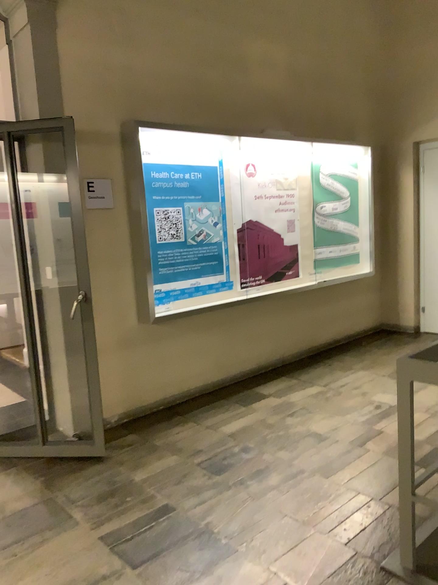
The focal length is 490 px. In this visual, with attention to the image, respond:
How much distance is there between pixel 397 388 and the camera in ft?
6.25

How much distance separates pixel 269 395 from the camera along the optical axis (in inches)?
161

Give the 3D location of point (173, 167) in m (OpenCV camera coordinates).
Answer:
(-0.35, -0.94, 3.83)

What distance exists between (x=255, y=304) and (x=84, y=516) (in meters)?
2.57

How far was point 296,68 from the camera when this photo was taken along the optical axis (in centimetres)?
476

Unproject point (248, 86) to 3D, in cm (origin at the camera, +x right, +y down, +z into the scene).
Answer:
(28, -180, 439)

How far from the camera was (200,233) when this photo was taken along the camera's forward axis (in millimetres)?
4090

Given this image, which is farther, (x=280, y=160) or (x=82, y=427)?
(x=280, y=160)

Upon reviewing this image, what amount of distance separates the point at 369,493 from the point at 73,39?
3354 mm

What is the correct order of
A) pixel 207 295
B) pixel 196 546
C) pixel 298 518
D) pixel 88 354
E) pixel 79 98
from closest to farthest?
pixel 196 546, pixel 298 518, pixel 88 354, pixel 79 98, pixel 207 295

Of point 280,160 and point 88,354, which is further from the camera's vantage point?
point 280,160

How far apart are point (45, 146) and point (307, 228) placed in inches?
109

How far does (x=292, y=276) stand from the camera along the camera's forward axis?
489cm

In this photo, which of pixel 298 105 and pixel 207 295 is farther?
pixel 298 105

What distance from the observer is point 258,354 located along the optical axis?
4.67 m

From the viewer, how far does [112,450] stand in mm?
3195

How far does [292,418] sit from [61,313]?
72.3 inches

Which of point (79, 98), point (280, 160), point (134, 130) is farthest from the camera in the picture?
point (280, 160)

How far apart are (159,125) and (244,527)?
2856 mm

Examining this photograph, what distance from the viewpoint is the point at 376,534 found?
222 centimetres

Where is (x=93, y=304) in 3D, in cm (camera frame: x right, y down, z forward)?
(-90, 13, 353)

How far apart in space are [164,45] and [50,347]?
2.45 meters

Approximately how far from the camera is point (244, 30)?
433 centimetres
